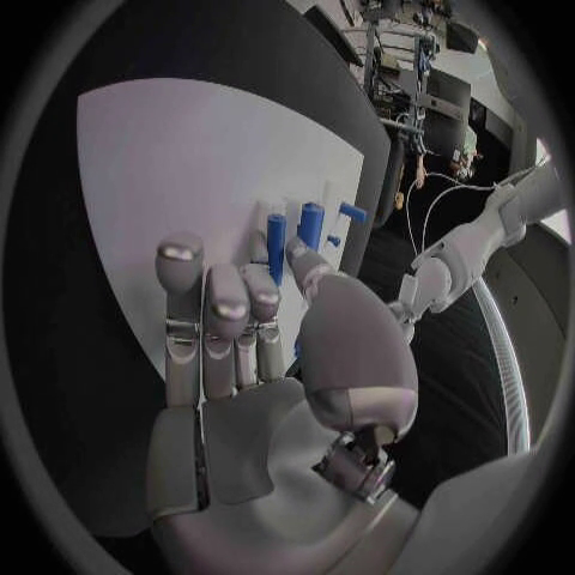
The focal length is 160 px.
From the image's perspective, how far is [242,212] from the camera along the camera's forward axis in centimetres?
11.0

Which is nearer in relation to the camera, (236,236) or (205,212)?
(205,212)

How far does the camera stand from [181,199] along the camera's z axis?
0.244ft

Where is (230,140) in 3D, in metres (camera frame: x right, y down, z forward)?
(-0.032, -0.072, 0.080)

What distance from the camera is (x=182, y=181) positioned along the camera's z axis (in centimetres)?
7.1

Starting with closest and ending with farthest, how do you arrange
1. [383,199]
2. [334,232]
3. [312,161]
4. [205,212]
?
[205,212] → [312,161] → [334,232] → [383,199]

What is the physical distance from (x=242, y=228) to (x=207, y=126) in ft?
0.204

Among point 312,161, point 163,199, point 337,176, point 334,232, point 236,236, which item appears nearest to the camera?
point 163,199

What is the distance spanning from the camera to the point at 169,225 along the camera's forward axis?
0.245 feet

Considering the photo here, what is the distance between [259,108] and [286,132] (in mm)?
31

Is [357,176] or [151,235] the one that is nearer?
[151,235]

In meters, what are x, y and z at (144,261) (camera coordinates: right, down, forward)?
(-0.077, -0.011, 0.070)

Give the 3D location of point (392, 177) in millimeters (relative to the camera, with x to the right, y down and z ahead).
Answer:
(916, -729, 1047)

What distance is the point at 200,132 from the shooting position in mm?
66

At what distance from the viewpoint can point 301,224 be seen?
0.145m

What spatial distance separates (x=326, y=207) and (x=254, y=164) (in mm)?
128

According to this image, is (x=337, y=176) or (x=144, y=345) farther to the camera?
(x=337, y=176)

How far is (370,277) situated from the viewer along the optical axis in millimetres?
1575

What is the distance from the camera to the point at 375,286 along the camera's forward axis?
4.819ft

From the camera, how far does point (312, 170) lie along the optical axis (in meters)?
0.150

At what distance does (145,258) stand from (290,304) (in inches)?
7.25

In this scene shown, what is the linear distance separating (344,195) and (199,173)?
23.3cm

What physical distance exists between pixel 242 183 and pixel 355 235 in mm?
401
